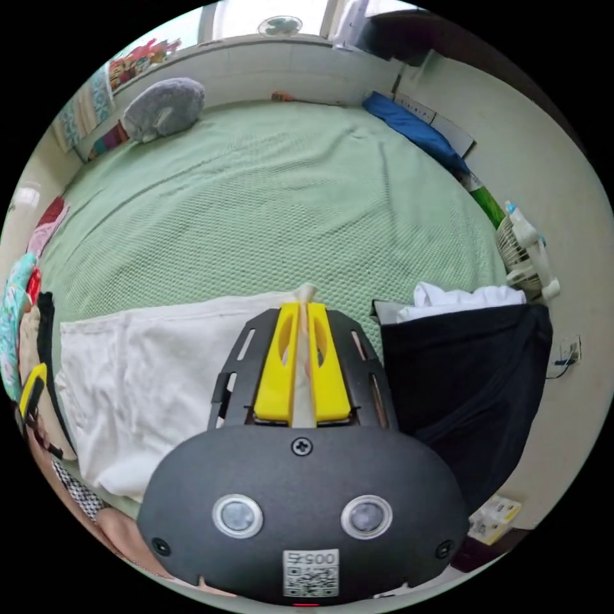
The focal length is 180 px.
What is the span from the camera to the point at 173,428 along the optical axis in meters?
0.158

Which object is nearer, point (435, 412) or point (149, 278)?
point (435, 412)

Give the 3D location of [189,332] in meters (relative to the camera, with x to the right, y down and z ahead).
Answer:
(-0.143, 0.026, 0.188)

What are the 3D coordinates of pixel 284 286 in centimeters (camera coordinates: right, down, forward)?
(-2.9, -3.0, 22.6)

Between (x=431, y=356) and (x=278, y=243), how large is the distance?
0.232 metres

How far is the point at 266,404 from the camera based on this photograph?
62 mm

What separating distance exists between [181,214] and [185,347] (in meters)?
0.246

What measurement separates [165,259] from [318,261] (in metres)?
0.244

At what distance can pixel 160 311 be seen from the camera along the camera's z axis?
200 millimetres

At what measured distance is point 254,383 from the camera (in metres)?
0.068

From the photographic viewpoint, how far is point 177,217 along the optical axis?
25.0 cm

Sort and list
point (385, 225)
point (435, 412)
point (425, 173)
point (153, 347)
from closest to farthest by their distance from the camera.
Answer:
point (435, 412)
point (153, 347)
point (385, 225)
point (425, 173)

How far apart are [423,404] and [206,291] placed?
0.273 metres

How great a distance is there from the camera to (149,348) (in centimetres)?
18.2

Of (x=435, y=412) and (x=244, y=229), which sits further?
(x=244, y=229)

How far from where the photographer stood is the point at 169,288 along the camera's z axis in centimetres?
21.4

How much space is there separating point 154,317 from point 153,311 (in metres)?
0.013

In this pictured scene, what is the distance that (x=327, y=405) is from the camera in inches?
2.45

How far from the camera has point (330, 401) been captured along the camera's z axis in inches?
2.49

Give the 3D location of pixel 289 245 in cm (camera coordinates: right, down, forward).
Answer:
(-2.7, -9.3, 24.7)

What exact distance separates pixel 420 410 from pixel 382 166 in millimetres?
539

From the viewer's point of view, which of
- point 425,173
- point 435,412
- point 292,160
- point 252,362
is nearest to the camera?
point 252,362

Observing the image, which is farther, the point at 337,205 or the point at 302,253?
the point at 337,205
